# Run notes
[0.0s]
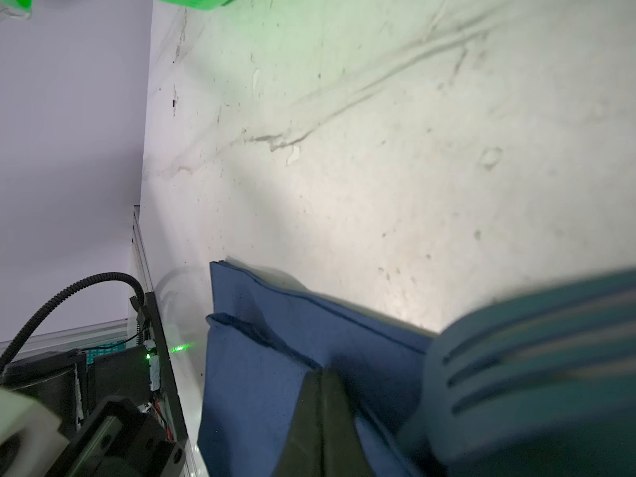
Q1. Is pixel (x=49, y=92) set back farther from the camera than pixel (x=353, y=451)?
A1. yes

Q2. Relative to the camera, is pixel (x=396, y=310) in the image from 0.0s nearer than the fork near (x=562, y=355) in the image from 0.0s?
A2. no

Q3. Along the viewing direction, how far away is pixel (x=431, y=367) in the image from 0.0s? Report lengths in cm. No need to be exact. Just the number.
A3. 7

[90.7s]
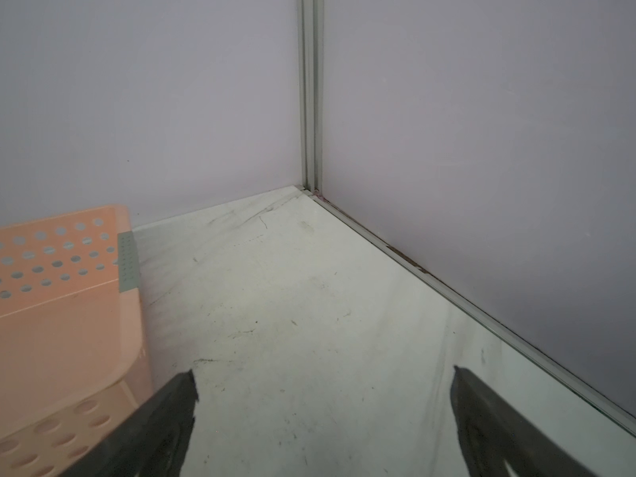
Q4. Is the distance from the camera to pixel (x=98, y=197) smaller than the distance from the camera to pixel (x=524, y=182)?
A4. no

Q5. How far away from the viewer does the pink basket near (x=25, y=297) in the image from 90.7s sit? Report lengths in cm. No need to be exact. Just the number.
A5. 26

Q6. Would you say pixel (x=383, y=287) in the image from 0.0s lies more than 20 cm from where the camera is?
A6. no

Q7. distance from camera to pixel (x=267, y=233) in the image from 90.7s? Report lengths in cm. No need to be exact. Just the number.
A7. 39

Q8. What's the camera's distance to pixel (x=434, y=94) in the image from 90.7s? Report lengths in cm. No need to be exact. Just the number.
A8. 31

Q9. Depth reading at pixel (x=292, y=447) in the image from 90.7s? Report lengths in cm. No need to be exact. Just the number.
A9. 19

